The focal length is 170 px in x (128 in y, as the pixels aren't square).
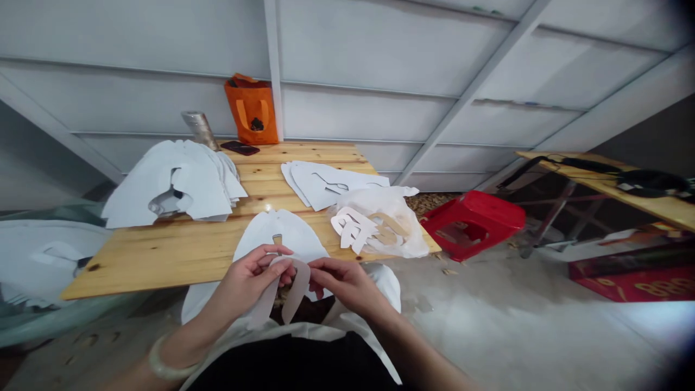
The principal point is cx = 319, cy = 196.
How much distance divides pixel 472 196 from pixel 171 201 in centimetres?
145.1

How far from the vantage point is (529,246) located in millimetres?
1303

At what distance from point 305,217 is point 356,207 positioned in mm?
149

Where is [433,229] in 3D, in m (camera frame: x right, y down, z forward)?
(0.765, 0.296, 1.151)

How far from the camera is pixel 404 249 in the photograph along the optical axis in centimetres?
38.4

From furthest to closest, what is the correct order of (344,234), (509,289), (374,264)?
(509,289), (374,264), (344,234)

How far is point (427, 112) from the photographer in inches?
36.36

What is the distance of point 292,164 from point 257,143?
0.264 metres

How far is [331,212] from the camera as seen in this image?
19.69 inches

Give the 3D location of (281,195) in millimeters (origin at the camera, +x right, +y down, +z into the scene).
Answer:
(-122, -4, 545)

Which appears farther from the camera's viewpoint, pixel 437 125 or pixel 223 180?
pixel 437 125

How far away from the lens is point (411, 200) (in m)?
1.565

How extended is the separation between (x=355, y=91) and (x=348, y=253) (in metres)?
0.927

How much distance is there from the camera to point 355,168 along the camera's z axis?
714mm

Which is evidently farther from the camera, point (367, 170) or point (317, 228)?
point (367, 170)

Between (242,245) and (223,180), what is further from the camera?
(223,180)

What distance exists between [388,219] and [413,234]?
7.7 cm

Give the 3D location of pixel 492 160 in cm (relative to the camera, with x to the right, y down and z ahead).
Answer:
(138.0, -37.9, 136.5)

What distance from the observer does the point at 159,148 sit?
0.459 meters

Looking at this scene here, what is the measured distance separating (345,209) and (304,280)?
0.891 feet

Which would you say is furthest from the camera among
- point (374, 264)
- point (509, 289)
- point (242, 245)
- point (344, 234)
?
point (509, 289)

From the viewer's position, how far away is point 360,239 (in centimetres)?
42.7

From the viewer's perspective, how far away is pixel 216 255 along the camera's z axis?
1.212 feet
